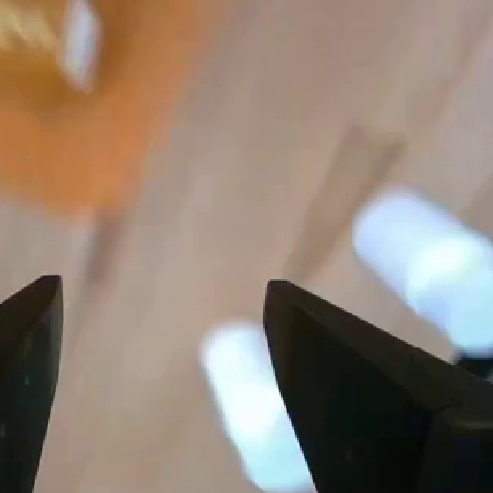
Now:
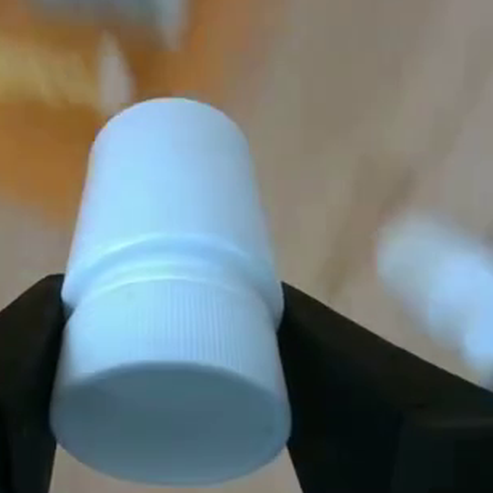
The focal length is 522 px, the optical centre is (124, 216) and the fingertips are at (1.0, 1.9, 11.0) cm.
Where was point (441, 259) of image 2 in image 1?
[422, 237]
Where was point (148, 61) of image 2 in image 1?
[121, 7]
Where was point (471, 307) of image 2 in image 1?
[453, 286]
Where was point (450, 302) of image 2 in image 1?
[433, 283]
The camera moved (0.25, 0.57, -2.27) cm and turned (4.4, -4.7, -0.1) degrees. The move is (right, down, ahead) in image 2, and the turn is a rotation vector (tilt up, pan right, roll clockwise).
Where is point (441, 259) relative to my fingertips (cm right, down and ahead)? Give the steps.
In image 1: (422, 237)
Lens distortion: small
Corrected for the turn = (422, 237) rotated by (-4.4, 4.7, 0.1) degrees = (484, 280)
Parallax in x = 484 - 441 = 43 px
Pixels from centre = 484 - 124 = 360 px
Depth = (focal length × move right - pixels from centre × move ahead) / parallax = (522 × 0.25 - 360 × (-2.27)) / 43 = (130.5 - (-817.2)) / 43 = 947.7 / 43 = 22.0 cm
Right of the camera = (x - centre x) × depth / focal length = (441 - 124) × 22.0 / 522 = 13.4 cm
Down from the camera = (y - centre y) × depth / focal length = (259 - 216) × 22.0 / 522 = 1.8 cm
Offset = (right, down, depth) - fingertips = (13.4, 1.8, 22.0) - (1.0, 1.9, 11.0) = (12.4, -0.1, 11.0) cm
Between the fingers? no
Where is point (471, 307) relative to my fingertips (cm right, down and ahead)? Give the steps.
In image 1: (453, 286)
Lens distortion: small
Corrected for the turn = (453, 286) rotated by (-4.4, 4.7, 0.1) degrees = (521, 333)
Parallax in x = 521 - 471 = 50 px
Pixels from centre = 521 - 124 = 397 px
Depth = (focal length × move right - pixels from centre × move ahead) / parallax = (522 × 0.25 - 397 × (-2.27)) / 50 = (130.5 - (-901.19)) / 50 = 1031.69 / 50 = 20.6 cm
Right of the camera ≈ 13.9 cm
Down from the camera ≈ 3.6 cm
Offset = (right, down, depth) - fingertips = (13.9, 3.6, 20.6) - (1.0, 1.9, 11.0) = (12.9, 1.7, 9.6) cm
Between the fingers? no
